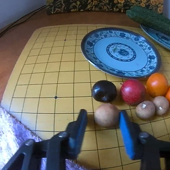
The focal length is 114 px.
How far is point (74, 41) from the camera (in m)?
0.21
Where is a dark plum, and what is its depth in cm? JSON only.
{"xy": [104, 91], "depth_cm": 12.6}
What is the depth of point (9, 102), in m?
0.12
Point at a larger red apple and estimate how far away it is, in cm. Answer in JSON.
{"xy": [133, 91], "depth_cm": 12.5}
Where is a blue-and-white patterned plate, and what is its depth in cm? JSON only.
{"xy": [88, 53], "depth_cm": 17.9}
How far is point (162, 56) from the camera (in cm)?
22.0
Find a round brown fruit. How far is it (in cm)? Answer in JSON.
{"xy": [106, 114], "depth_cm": 11.0}
